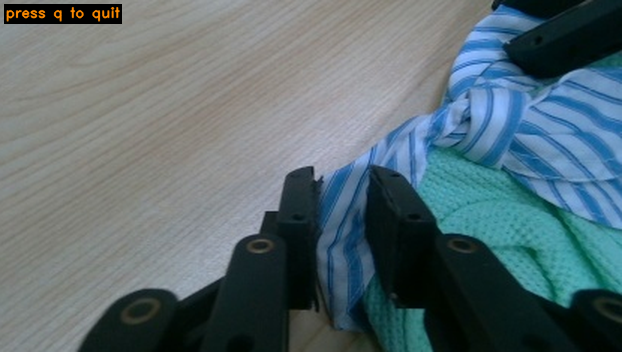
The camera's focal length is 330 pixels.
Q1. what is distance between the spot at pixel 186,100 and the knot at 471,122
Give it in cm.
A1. 9.8

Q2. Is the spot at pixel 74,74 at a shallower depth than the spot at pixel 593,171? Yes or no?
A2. no

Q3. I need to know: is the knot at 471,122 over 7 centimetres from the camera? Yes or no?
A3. yes

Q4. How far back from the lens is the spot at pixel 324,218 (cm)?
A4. 9.2

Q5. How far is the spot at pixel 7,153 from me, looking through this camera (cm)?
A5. 11.0

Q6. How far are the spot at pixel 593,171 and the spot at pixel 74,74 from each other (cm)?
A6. 17.6

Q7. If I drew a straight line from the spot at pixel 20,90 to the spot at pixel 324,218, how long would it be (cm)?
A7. 12.1

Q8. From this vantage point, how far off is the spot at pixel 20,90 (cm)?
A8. 11.7

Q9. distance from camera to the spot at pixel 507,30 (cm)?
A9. 11.5

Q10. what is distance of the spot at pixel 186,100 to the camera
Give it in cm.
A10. 12.1

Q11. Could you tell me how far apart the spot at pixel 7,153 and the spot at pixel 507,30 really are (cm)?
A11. 18.0

